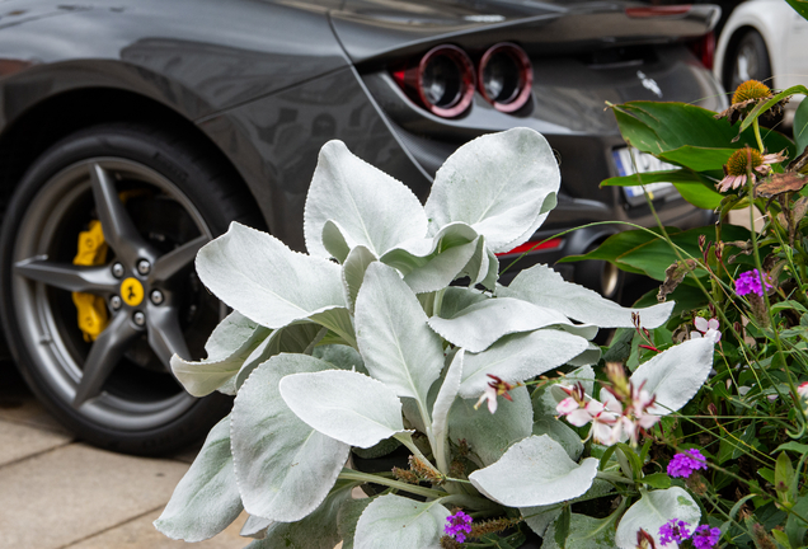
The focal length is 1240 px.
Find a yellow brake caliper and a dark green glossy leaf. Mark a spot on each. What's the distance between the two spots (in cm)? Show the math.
Yellow brake caliper: at (89, 300), depth ≈ 296.7 cm
Dark green glossy leaf: at (685, 128), depth ≈ 174.3 cm
Offset in the image plane ≈ 117.8 cm
Depth offset = 296.7 − 174.3 = 122.4 cm
Total distance = √(offset in the image plane² + depth offset²) = √(117.8² + 122.4²) = 169.9 cm
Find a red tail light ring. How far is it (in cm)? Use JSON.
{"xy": [440, 80], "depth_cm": 257.9}
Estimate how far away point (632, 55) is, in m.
2.937
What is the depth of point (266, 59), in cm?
255.4
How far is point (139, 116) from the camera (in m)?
2.805
